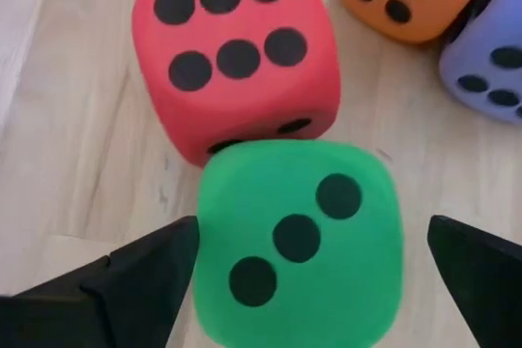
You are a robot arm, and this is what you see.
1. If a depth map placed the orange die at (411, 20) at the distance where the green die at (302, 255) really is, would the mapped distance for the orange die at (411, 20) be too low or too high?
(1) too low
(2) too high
(1)
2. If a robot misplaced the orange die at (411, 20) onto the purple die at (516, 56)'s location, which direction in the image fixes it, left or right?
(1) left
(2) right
(1)
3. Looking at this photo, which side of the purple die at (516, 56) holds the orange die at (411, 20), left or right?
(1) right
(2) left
(2)
